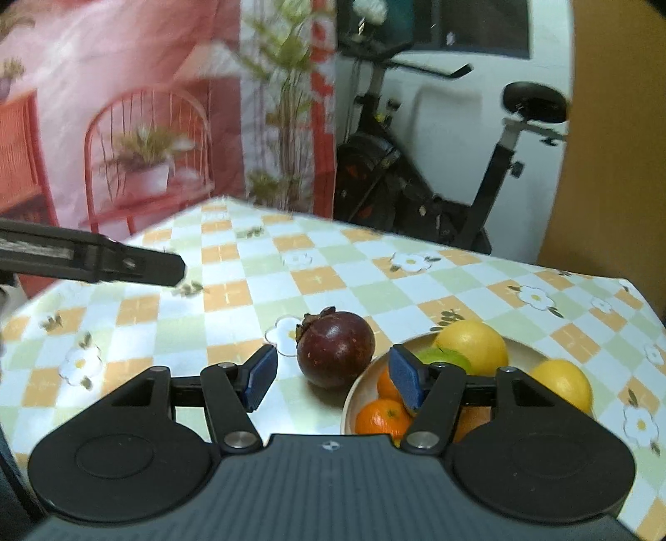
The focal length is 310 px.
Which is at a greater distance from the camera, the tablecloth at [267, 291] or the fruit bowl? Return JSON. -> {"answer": "tablecloth"}
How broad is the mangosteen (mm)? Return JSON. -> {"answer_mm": 57}
